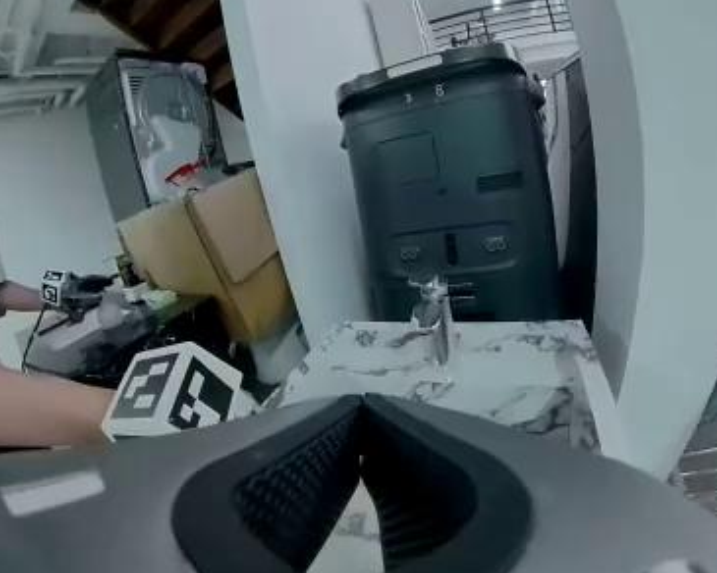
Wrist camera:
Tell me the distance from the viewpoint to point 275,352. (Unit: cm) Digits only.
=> 98.4
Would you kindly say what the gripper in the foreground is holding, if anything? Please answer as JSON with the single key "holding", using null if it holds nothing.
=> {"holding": null}
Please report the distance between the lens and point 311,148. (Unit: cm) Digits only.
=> 89.2
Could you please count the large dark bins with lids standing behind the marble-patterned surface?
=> There is one large dark bin behind the marble-patterned surface.
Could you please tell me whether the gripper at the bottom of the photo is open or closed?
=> Closed, tips together
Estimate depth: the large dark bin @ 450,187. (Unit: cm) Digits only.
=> 69.1
